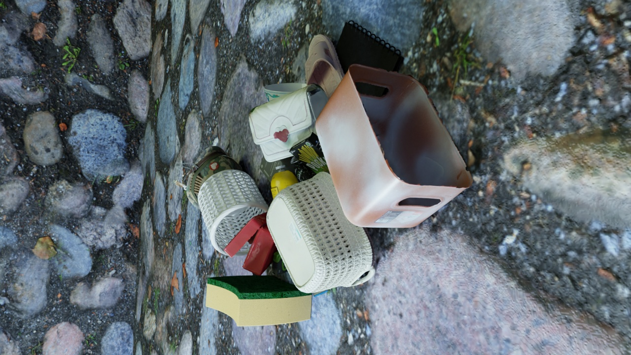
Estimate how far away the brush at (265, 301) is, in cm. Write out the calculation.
Opposite edges: (205, 301), (312, 301)
Physical size parallel to the image plane ≈ 27.4 cm
Size in the image = 312 - 205 = 107 px
Focal length ≈ 450 px
Distance from the camera = focal length * physical size / size in the image = 450 * 27.4 / 107 = 115.2 cm
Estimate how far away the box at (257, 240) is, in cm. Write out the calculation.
Opposite edges: (266, 213), (228, 255)
Physical size parallel to the image plane ≈ 14.8 cm
Size in the image = sqrt((266 - 228)^2 + (255 - 213)^2) = 57 px
Distance from the camera = focal length * physical size / size in the image = 450 * 14.8 / 57 = 116.8 cm
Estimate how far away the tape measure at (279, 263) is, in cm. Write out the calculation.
Opposite edges: (274, 251), (284, 273)
Physical size parallel to the image plane ≈ 6.2 cm
Size in the image = sqrt((284 - 274)^2 + (273 - 251)^2) = 24 px
Distance from the camera = focal length * physical size / size in the image = 450 * 6.2 / 24 = 116.2 cm
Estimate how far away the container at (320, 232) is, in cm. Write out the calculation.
Opposite edges: (295, 183), (346, 287)
Physical size parallel to the image plane ≈ 24.2 cm
Size in the image = sqrt((346 - 295)^2 + (287 - 183)^2) = 116 px
Distance from the camera = focal length * physical size / size in the image = 450 * 24.2 / 116 = 93.9 cm
